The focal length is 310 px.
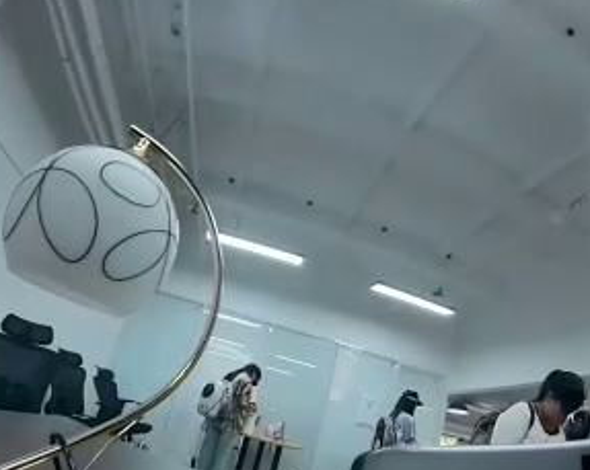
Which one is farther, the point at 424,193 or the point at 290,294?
the point at 290,294

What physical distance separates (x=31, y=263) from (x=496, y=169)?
12.008ft

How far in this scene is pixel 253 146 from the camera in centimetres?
352.0

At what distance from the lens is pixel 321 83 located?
9.218 ft

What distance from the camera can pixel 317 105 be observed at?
3.00 m

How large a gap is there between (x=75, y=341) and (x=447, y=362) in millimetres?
5541

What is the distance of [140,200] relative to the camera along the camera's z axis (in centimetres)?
18.4

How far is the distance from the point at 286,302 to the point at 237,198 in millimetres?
1671

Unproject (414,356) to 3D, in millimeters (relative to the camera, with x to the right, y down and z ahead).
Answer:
(1970, 1809, 4665)

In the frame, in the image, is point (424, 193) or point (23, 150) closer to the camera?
point (23, 150)

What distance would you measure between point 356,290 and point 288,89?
123.11 inches

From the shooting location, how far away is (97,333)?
3348 millimetres

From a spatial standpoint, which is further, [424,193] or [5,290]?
[424,193]

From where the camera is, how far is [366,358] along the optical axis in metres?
4.43

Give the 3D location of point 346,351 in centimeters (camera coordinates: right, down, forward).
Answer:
(80.5, 167.6, 439.4)

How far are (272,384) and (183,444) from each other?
1.47m

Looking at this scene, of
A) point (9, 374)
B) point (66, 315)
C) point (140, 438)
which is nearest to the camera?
point (9, 374)

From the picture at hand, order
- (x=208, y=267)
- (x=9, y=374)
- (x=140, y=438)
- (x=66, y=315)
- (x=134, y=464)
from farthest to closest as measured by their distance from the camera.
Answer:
(x=208, y=267) → (x=140, y=438) → (x=66, y=315) → (x=9, y=374) → (x=134, y=464)

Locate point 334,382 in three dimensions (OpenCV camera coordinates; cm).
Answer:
(62.1, 205.3, 410.5)

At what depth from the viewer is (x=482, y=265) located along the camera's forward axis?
427.5 cm

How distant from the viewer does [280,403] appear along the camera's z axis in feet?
12.36

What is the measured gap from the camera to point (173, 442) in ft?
10.20

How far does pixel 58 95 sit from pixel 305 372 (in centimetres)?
418.6
